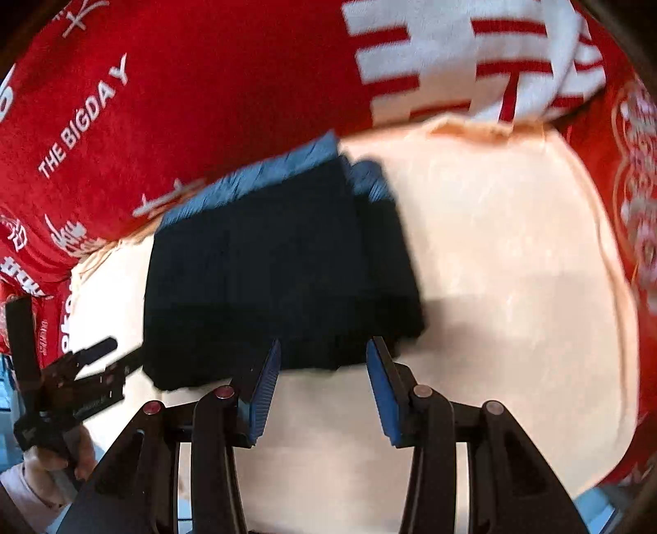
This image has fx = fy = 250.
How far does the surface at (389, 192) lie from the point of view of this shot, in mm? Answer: 207 millimeters
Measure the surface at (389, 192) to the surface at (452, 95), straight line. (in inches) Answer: 5.4 inches
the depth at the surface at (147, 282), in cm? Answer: 24.2 centimeters
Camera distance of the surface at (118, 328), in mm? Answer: 360 millimeters
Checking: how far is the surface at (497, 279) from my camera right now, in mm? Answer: 189 millimeters
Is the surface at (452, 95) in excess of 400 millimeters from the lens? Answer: nope
